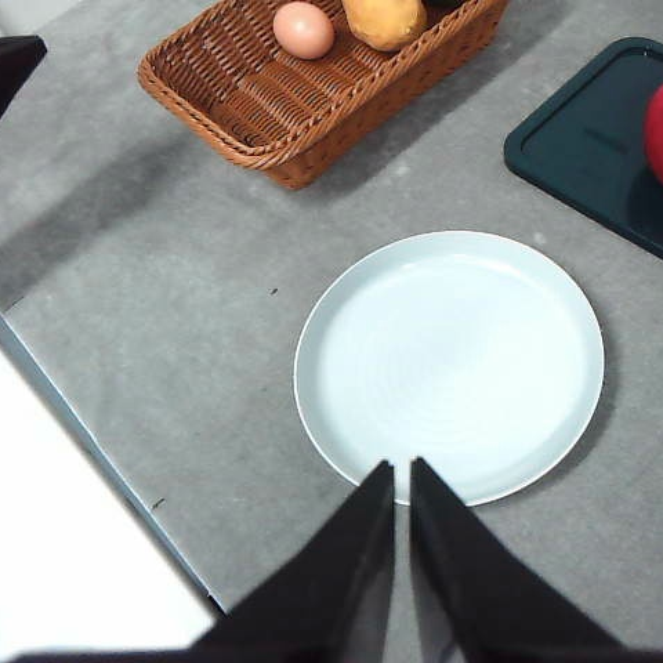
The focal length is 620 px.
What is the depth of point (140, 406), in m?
0.417
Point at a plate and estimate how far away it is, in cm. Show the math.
Pixel: (450, 351)
Opposite edges: (294, 368), (602, 368)
Span in pixels = 602 - 294 = 308 px
True span ~ 18.4 cm
Depth = focal length * true span / span in pixels = 620 * 18.4 / 308 = 37.0 cm
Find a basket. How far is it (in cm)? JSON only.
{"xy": [279, 113], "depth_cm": 53.3}
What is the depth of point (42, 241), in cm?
51.6
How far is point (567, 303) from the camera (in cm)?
38.4
